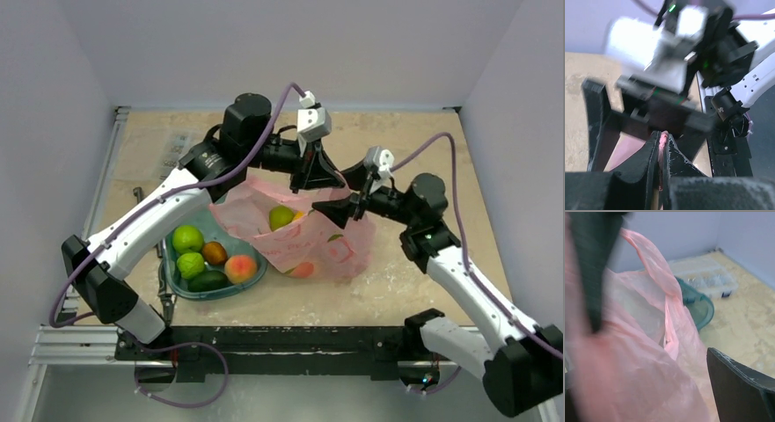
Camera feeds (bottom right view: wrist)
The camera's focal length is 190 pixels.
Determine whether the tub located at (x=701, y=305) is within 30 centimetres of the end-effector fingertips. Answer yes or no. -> No.
